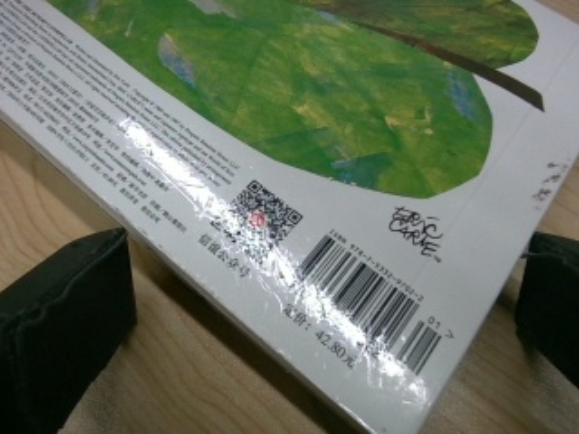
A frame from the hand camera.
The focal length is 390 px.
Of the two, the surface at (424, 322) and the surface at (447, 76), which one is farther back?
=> the surface at (447, 76)
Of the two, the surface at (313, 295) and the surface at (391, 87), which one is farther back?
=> the surface at (391, 87)
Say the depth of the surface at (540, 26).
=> 0.104 m
